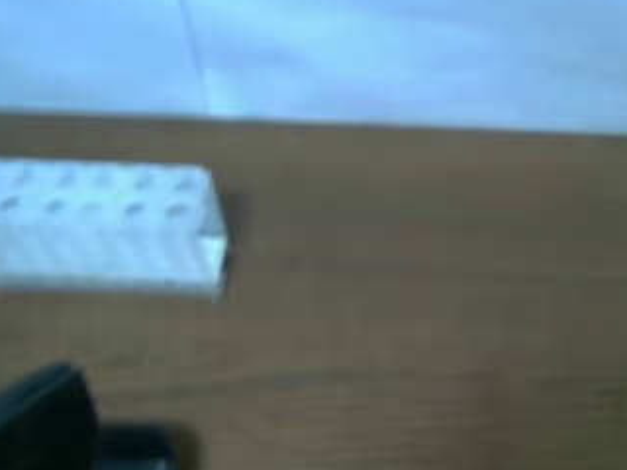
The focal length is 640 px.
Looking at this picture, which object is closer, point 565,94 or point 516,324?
point 516,324

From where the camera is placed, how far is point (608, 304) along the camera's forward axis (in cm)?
49.0

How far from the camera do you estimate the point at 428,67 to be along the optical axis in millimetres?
569

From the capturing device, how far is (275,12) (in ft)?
1.785

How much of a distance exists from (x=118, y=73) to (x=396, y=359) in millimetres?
369

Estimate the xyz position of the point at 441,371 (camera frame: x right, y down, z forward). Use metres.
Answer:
(0.095, 0.100, 0.466)

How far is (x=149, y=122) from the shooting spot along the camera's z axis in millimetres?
647

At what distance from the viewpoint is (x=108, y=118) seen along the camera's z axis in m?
0.654

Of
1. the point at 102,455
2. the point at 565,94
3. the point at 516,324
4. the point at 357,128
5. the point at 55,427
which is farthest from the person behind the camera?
the point at 357,128

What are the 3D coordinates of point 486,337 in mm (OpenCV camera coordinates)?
(133, 78, 480)

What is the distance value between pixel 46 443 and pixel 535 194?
532mm

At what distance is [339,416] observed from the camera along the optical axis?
45.2 cm

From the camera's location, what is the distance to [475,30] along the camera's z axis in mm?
532

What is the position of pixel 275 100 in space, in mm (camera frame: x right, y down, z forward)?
(-35, -129, 620)

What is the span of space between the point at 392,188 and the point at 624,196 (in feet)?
0.698

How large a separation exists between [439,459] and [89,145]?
427 millimetres

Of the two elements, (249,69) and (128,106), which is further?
(128,106)

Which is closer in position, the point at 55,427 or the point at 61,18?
the point at 55,427

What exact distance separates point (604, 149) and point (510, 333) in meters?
0.236

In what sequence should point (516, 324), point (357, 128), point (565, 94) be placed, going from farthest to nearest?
point (357, 128) → point (565, 94) → point (516, 324)

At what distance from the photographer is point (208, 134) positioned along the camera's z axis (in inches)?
24.97

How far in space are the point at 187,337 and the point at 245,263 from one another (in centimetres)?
7.7

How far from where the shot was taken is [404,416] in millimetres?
448
